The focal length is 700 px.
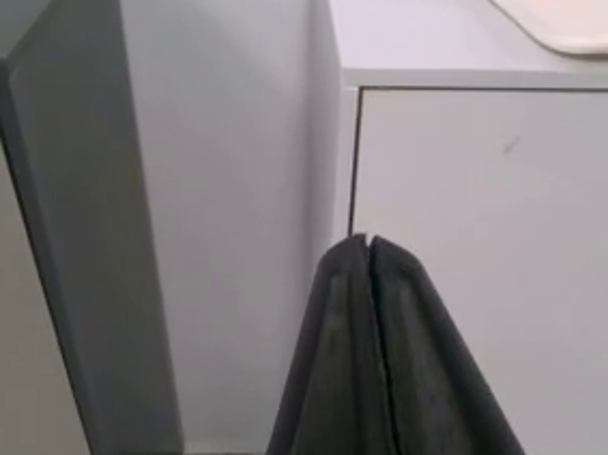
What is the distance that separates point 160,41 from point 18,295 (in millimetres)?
240

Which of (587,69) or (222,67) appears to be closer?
(587,69)

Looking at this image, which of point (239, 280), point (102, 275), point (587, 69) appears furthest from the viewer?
point (239, 280)

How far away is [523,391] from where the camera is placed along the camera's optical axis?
477 mm

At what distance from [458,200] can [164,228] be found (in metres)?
0.344

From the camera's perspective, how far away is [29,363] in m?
0.428

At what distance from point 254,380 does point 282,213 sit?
232 millimetres

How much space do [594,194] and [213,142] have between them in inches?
12.66

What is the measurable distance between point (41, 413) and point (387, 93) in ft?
0.998

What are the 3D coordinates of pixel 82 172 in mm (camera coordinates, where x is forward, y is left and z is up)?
(440, 136, 33)

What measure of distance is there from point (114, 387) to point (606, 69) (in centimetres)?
39.1

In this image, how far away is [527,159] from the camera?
36.3 centimetres

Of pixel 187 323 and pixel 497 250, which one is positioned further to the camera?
pixel 187 323

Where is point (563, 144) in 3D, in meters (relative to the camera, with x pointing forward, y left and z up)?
(0.359, -0.132, 0.041)

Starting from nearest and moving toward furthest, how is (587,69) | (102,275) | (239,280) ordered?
(587,69)
(102,275)
(239,280)

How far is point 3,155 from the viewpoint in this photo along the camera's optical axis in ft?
1.127

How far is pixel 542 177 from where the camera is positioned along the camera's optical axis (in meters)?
0.369

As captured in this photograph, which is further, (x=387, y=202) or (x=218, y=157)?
(x=218, y=157)

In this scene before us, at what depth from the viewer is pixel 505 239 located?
1.288ft

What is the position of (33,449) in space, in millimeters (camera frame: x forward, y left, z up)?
(479, 188, -155)

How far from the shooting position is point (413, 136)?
1.163ft

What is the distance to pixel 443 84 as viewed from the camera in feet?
1.127

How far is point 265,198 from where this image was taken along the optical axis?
0.630 metres
